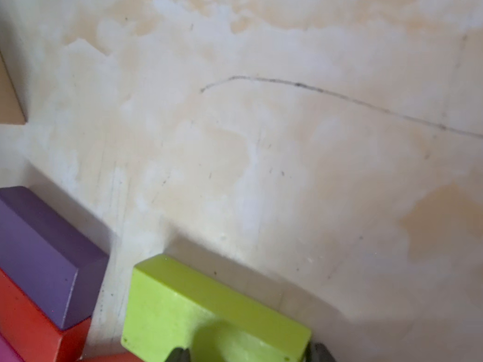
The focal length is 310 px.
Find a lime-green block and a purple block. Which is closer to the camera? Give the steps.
Lime-green block: at (247, 343), depth ≈ 8.6 cm
Purple block: at (49, 258), depth ≈ 12.3 cm
Compare the depths: 8.6 < 12.3
Closer: lime-green block
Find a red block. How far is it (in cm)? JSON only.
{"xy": [49, 349], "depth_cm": 12.8}
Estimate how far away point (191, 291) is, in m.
0.095
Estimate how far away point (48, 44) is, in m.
0.136
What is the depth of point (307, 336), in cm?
9.1
